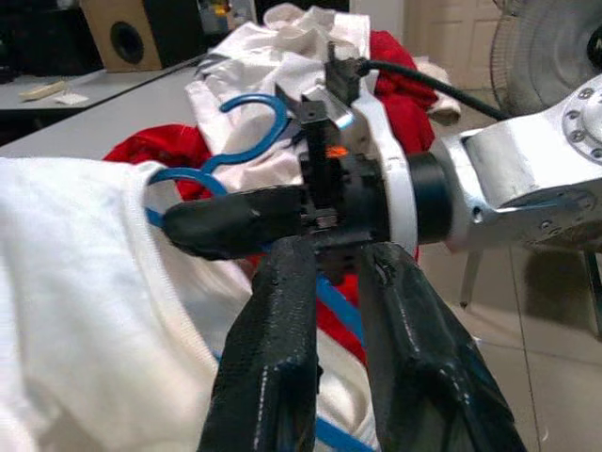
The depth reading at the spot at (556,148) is 6.4 in.
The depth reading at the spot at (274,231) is 7.2 in.
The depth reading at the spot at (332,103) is 8.1 in.
